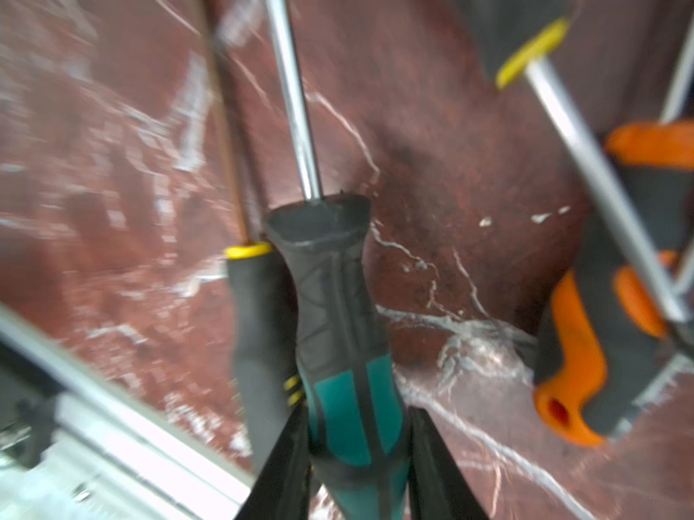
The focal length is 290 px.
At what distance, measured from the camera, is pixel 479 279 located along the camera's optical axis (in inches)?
3.73

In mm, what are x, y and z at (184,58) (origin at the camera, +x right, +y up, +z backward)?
(-54, 63, -101)

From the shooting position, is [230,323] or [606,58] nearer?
[606,58]

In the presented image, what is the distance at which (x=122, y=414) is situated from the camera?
0.549 ft

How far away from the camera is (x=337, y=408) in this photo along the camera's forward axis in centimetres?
7.4

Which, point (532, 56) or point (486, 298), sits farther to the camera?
point (486, 298)

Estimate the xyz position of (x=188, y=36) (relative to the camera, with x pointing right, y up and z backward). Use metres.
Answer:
(-0.052, 0.069, -0.098)

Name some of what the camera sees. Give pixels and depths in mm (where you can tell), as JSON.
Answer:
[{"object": "glossy marble-look tabletop", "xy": [442, 148], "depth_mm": 87}, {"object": "teal-handled screwdriver", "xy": [339, 314]}]

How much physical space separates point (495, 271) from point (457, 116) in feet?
0.153

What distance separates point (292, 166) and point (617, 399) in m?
0.113

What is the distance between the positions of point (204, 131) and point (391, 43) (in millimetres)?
69

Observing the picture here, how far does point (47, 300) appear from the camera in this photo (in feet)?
0.516

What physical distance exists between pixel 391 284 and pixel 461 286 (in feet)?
0.079

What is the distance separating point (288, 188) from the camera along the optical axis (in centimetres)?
10.4

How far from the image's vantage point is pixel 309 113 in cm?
9.5

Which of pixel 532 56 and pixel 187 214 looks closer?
pixel 532 56

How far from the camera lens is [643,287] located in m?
0.065

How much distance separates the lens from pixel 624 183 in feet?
0.220
